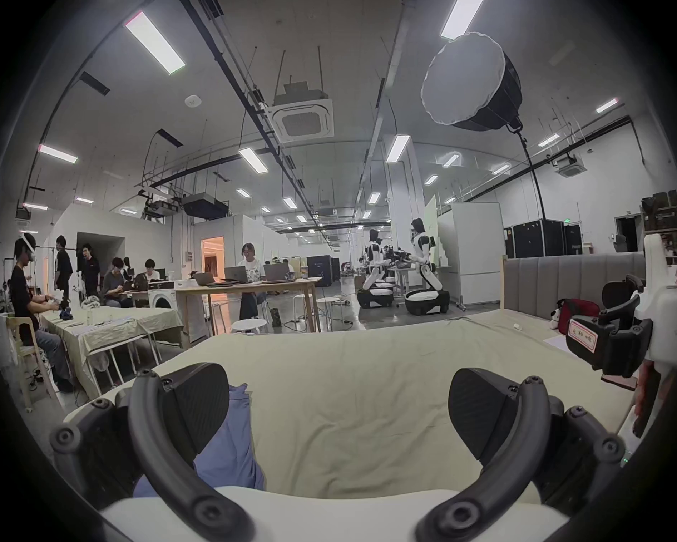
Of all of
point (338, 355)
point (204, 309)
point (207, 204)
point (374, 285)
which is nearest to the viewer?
point (338, 355)

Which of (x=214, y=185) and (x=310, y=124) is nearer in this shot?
(x=310, y=124)

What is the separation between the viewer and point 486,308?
270.3 cm

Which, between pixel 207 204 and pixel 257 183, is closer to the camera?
pixel 207 204

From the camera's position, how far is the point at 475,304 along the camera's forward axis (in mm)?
2945

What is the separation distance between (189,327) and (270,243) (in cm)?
705.9

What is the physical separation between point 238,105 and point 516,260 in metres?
5.97

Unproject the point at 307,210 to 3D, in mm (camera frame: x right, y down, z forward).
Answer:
(-1335, -2589, 8381)

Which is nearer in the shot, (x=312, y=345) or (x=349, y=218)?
(x=312, y=345)

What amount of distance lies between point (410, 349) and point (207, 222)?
806.9 centimetres

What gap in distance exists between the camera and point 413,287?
394.3 cm

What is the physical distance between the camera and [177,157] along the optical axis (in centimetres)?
475.9

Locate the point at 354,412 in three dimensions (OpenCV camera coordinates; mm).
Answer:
(42, 367, 445)

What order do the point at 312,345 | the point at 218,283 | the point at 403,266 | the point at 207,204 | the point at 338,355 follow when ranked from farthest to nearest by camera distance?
1. the point at 207,204
2. the point at 403,266
3. the point at 218,283
4. the point at 312,345
5. the point at 338,355

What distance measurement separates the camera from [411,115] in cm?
449.2

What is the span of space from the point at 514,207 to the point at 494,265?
4960 millimetres

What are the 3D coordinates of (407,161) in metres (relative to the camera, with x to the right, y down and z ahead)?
(2.241, -3.565, 5.793)

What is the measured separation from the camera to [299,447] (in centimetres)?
32.3

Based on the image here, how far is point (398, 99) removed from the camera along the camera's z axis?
387.8 centimetres

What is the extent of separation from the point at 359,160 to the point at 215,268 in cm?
689.3

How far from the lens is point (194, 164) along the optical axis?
17.569 feet

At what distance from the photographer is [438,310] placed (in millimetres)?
2903

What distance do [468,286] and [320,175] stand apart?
724.7 centimetres
